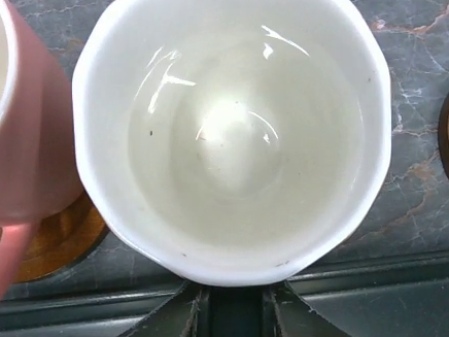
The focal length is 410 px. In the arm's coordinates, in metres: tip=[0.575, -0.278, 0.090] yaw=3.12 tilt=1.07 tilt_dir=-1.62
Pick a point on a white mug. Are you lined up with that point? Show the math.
White mug: pixel (231, 87)
Going straight down, the gripper lands at: (232, 279)
Gap right in the image ≈ -0.002 m
Gap up in the image ≈ 0.066 m
Image right, in the arm's axes = (cos(yaw), sin(yaw)) = (cos(3.12), sin(3.12)) = (-1.000, 0.022)
Image up, in the arm's axes = (-sin(yaw), cos(yaw)) = (-0.022, -1.000)
Move = gap right · image right + gap up · image up = -0.002 · (-1.000, 0.022) + 0.066 · (-0.022, -1.000) = (0.001, -0.066) m
Target = tip + move = (0.575, -0.278) + (0.001, -0.066) = (0.576, -0.344) m
Length of the move = √(0.001² + (-0.066)²) = 0.066 m
Lined up (within 0.02 m)? 0.066 ≥ 0.02, so no
